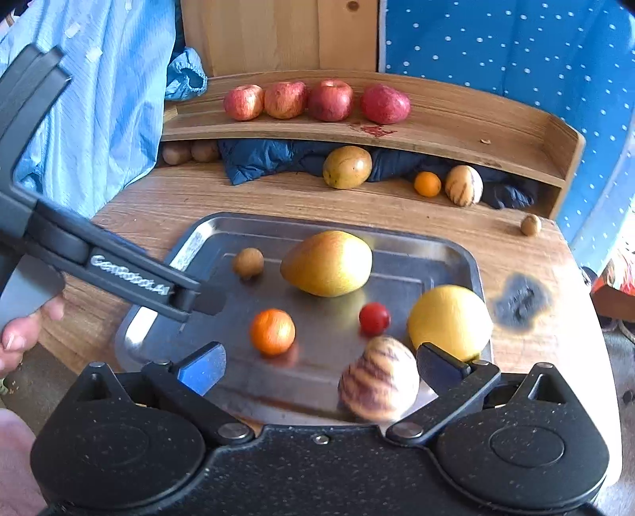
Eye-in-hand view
1. For this image, is the camera closer to the tray @ (x=401, y=242) or not, when compared with the counter @ (x=191, y=197)?
yes
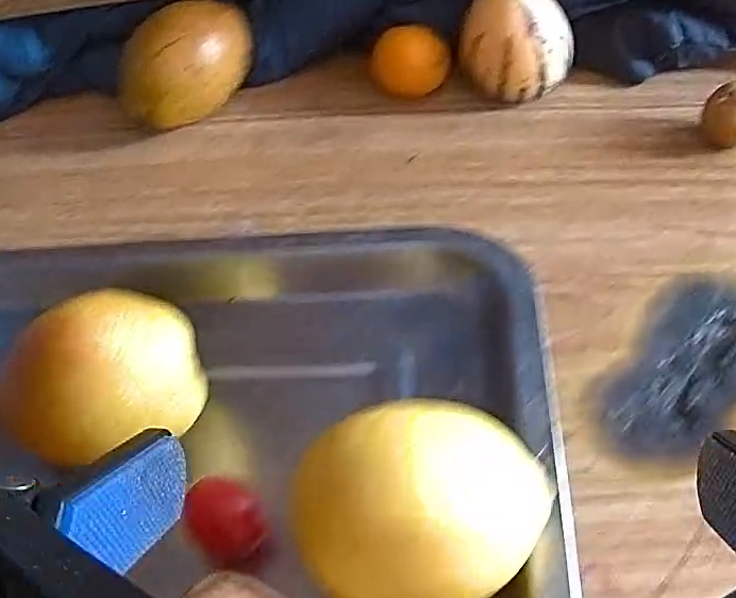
2. For this image, is the camera closer to the spot at pixel (x=215, y=271) or not, when compared with the fruit-laden tray @ (x=534, y=367)?
no
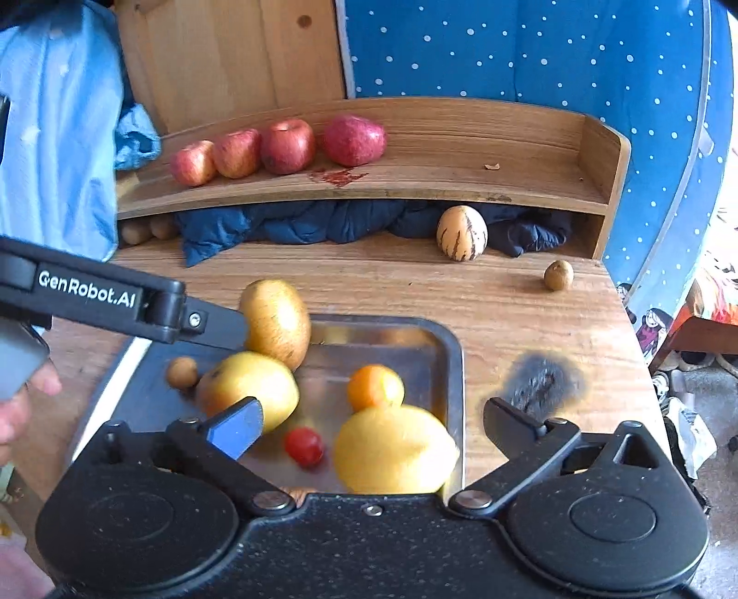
3. For this image, is the camera closer to the striped melon @ (x=461, y=233) or not, when compared with the small brown fruit @ (x=182, y=372)?
no
